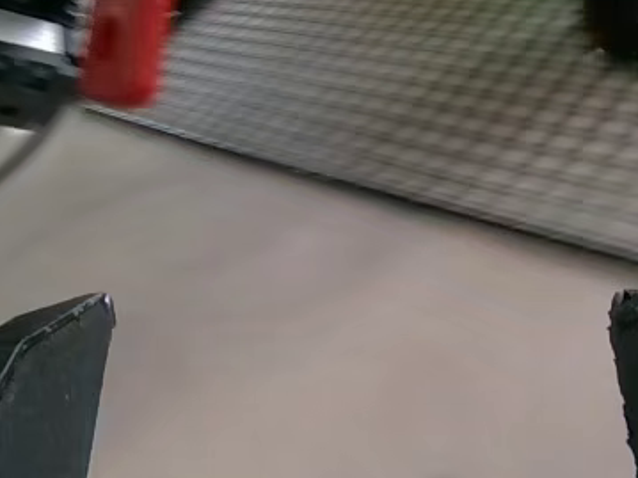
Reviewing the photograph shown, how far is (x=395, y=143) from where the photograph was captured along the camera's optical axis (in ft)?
0.907

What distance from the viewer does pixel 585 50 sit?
281mm

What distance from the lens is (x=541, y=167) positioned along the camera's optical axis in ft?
0.798

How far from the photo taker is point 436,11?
33.8cm

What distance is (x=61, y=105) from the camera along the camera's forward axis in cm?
15.7

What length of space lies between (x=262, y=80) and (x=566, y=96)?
0.147 meters

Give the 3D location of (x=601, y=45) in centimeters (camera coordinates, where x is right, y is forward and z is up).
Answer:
(10.6, 26.7, 7.3)

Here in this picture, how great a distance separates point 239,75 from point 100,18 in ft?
0.790

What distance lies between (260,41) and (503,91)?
152 millimetres

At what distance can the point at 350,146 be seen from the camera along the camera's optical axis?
0.285 metres

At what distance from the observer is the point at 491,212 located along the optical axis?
0.235m

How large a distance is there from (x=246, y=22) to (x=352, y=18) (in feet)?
0.238

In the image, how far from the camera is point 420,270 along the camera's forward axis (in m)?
0.229

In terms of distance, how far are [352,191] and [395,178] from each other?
0.017 m

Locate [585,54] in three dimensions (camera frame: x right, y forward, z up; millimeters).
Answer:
(105, 279, 73)

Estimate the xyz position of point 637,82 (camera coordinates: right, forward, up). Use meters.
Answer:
(0.115, 0.257, 0.057)

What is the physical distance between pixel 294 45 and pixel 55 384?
30.7 cm

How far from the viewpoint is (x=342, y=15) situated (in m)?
0.369
